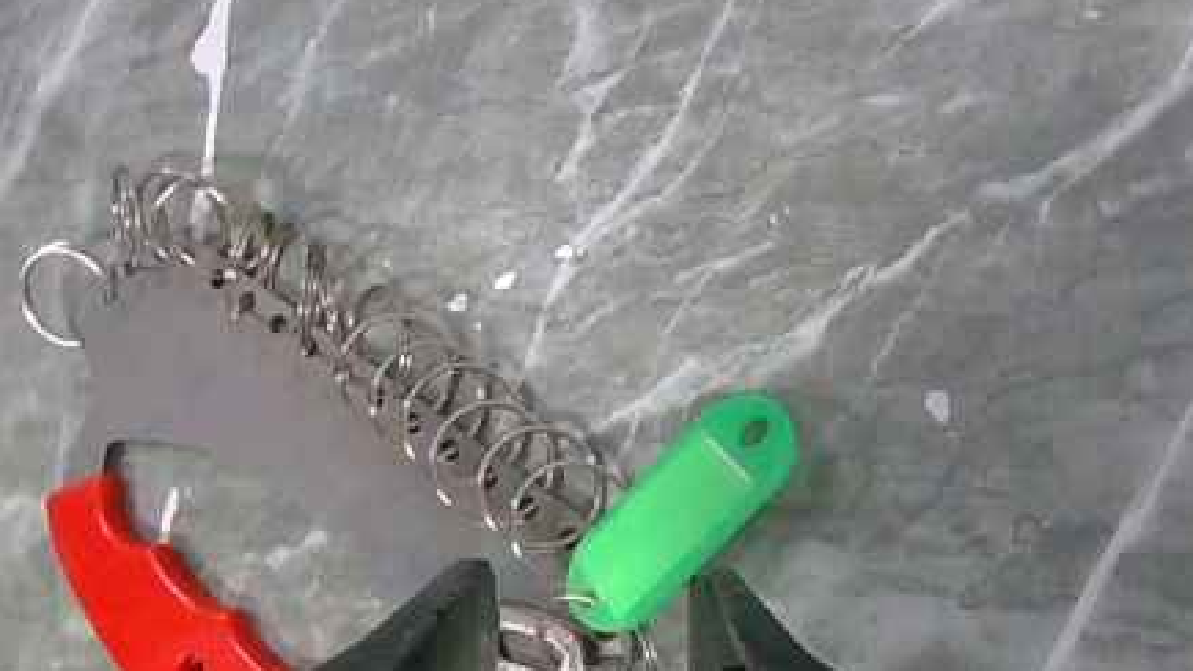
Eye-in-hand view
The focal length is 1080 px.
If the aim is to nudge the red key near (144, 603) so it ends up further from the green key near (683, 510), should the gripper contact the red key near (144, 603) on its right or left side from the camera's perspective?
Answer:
Right.
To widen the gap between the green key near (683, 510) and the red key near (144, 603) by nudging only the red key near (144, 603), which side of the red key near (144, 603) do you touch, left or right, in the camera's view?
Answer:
Right.
